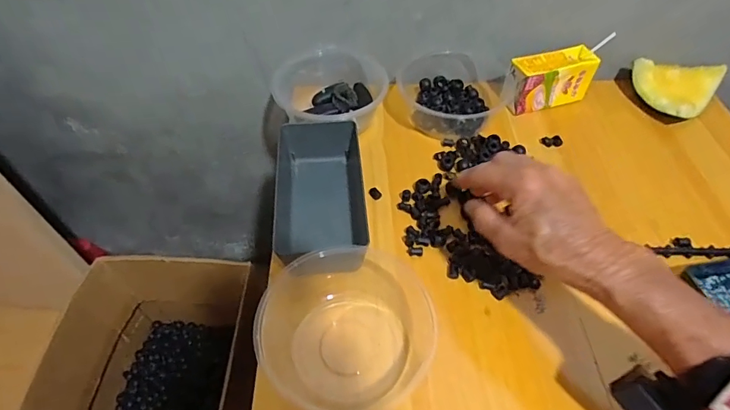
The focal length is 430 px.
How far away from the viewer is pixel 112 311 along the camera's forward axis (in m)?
0.761

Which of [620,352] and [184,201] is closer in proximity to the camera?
[620,352]

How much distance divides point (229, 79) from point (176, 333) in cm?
54.4

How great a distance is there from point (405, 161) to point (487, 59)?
20.6 centimetres

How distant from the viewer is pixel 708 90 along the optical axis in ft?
1.947

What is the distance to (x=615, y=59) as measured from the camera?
623mm

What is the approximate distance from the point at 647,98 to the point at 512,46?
0.631 ft

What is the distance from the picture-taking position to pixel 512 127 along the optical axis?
58.4 centimetres

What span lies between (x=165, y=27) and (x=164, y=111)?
149mm

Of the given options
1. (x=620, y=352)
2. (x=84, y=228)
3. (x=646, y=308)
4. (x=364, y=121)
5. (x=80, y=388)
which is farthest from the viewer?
(x=84, y=228)

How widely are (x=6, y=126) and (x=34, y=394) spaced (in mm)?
438

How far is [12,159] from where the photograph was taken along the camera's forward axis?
781mm

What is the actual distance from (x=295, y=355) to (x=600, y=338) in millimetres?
271

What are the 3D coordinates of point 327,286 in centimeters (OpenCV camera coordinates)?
(-3.8, 8.0, 42.4)

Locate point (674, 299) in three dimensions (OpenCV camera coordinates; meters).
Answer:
(0.196, 0.060, 0.279)

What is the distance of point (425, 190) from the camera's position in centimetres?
50.5

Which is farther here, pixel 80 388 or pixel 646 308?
pixel 80 388

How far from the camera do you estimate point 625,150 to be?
555 mm

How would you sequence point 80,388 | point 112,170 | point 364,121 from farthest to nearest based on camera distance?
point 112,170 > point 80,388 > point 364,121

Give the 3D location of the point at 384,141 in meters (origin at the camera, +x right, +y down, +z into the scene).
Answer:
(0.025, -0.083, 0.569)

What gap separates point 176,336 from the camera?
88.2 centimetres

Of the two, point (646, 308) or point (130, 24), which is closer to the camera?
point (646, 308)

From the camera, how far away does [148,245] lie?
3.177 ft
